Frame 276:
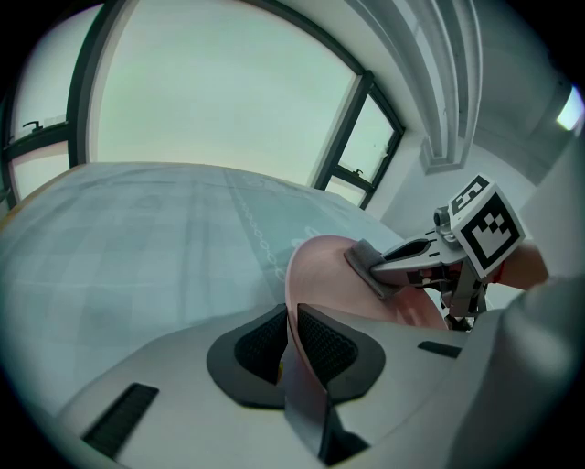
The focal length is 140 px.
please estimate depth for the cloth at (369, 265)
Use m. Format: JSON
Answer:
{"value_m": 0.194}
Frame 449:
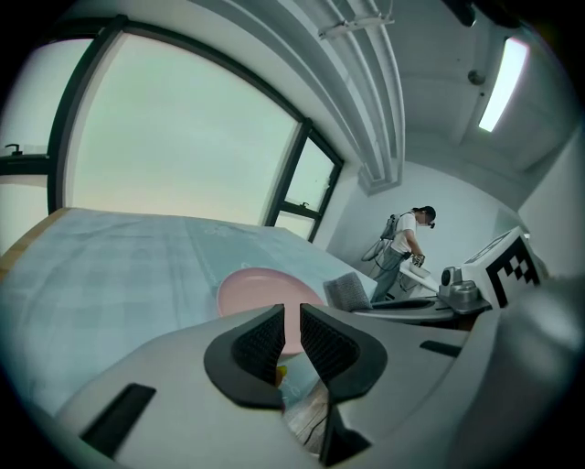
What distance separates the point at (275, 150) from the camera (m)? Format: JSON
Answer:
{"value_m": 1.164}
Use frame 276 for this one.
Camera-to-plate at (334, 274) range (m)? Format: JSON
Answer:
{"value_m": 0.171}
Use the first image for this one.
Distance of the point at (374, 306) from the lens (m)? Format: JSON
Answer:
{"value_m": 0.153}
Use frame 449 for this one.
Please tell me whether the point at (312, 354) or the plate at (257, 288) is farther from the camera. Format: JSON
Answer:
{"value": "plate at (257, 288)"}
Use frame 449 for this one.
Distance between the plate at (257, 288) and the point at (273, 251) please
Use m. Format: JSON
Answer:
{"value_m": 0.292}
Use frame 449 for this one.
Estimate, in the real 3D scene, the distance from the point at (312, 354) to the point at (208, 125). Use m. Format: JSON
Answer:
{"value_m": 1.191}
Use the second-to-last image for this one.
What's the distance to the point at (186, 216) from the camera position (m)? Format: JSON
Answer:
{"value_m": 0.177}
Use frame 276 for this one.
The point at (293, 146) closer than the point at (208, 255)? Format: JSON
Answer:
{"value": false}
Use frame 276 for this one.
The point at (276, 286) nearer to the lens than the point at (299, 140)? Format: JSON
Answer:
{"value": true}
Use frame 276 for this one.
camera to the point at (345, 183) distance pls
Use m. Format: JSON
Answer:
{"value_m": 1.381}
